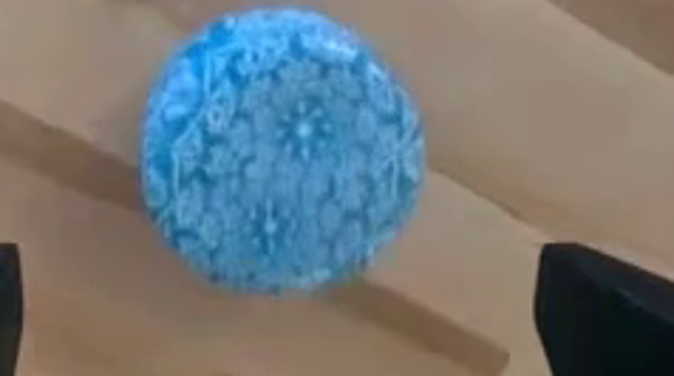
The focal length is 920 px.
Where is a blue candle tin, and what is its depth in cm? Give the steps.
Pixel: (281, 148)
Edges: (143, 149), (423, 149)
Size in pixels = 423 − 143 = 280 px
Actual size ≈ 6.2 cm
Distance from the camera = focal length × actual size / size in pixels = 920 × 6.2 / 280 = 20.4 cm
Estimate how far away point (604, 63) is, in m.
0.24
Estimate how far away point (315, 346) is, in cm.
27.0
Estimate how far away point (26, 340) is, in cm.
26.2
